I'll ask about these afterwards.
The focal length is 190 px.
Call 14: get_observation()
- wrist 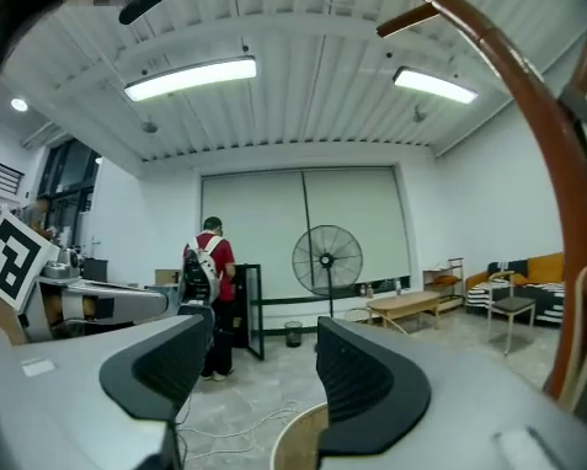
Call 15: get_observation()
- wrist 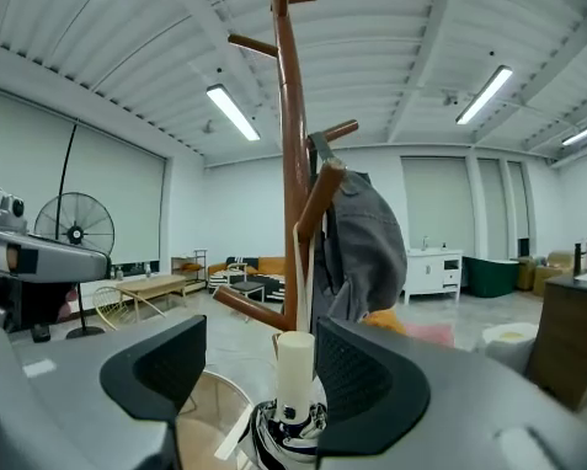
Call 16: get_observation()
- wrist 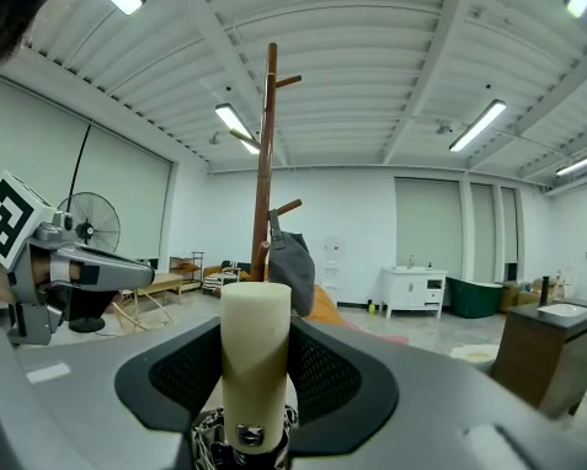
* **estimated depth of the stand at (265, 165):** 0.41 m.
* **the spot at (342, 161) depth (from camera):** 3.36 m.
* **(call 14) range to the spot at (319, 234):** 2.14 m.
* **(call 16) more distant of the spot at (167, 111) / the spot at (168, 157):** The spot at (168, 157).
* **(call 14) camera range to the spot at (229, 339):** 1.35 m.
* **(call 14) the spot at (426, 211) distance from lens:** 2.91 m.
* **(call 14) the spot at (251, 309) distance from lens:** 2.02 m.
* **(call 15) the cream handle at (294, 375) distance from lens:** 0.14 m.
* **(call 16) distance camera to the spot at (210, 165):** 3.85 m.
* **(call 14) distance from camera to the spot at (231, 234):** 2.73 m.
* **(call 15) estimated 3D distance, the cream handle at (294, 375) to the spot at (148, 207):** 3.40 m.
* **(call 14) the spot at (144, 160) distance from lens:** 2.44 m.
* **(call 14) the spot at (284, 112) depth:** 2.08 m.
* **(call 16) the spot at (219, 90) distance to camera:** 1.75 m.
